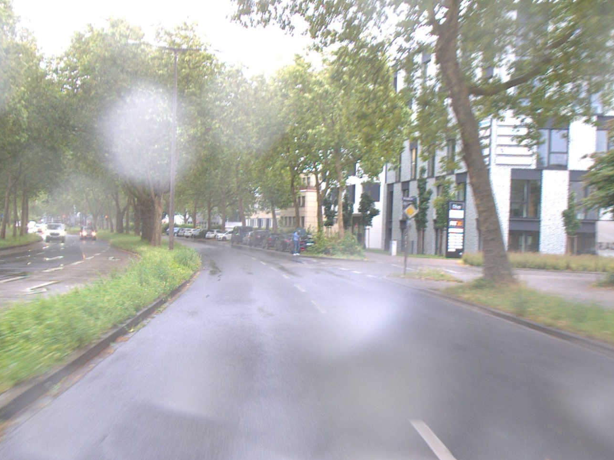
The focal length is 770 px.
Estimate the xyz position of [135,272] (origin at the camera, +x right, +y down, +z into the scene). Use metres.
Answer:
(-4.36, 1.04, 19.48)

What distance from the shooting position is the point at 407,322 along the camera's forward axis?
13.7 meters

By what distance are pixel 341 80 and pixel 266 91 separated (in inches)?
1128

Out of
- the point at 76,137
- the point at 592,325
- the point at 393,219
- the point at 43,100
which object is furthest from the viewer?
the point at 393,219

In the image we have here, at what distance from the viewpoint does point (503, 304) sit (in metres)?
16.6

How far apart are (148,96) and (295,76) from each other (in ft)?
32.7

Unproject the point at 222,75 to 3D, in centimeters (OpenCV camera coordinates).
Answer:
(-572, -994, 5209)

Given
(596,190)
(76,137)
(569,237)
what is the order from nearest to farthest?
(596,190), (569,237), (76,137)

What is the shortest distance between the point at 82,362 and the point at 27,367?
1.45 m

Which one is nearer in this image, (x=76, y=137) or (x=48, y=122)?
(x=48, y=122)

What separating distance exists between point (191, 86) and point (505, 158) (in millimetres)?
23778

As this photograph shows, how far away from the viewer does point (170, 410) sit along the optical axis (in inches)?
262

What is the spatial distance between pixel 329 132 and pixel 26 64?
2215 centimetres

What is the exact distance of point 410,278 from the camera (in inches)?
1054

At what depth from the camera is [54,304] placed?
11.3m

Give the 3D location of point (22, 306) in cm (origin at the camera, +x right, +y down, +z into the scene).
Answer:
(-389, 100, 1042)

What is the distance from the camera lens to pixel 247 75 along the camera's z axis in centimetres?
4933

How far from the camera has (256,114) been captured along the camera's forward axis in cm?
5180

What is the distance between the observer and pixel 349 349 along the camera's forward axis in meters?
10.3

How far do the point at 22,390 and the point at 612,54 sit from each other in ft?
65.8

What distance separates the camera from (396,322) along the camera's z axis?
13.8 meters

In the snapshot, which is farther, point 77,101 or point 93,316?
point 77,101

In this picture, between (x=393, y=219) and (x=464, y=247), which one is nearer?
(x=464, y=247)
